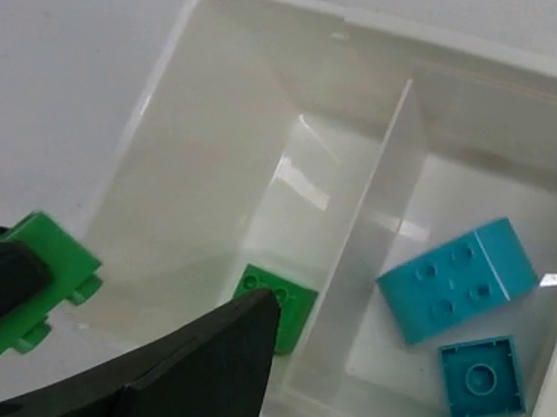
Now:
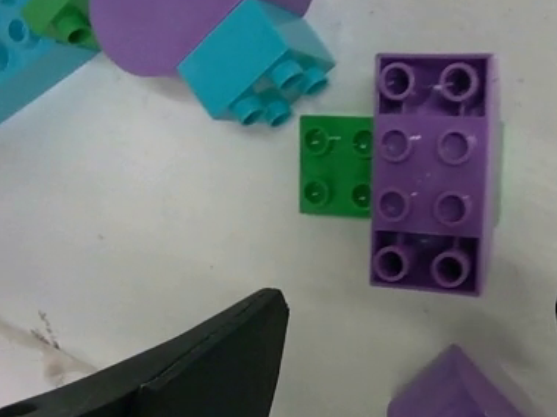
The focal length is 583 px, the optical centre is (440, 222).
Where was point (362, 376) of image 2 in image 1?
out of view
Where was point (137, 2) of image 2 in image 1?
out of view
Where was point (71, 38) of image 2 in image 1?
out of view
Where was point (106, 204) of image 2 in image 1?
out of view
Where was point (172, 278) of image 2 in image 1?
out of view
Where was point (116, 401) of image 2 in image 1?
on the gripper
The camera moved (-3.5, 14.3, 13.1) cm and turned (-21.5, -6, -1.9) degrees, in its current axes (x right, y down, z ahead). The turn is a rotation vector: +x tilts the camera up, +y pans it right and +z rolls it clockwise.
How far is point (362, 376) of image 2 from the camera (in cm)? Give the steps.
In image 1: out of view, so can't triangulate
Estimated depth: about 19.8 cm
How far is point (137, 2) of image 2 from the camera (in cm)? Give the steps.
In image 1: out of view, so can't triangulate
Estimated depth: about 16.4 cm
